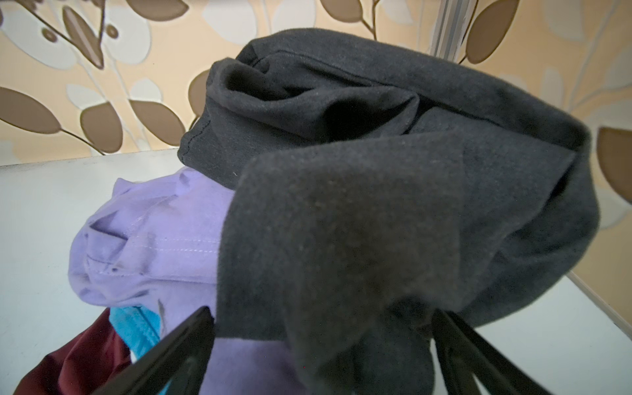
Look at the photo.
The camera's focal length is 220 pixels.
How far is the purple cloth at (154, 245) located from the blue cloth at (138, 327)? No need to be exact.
5 cm
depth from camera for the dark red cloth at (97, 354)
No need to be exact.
16 cm
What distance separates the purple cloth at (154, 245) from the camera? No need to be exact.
14 cm
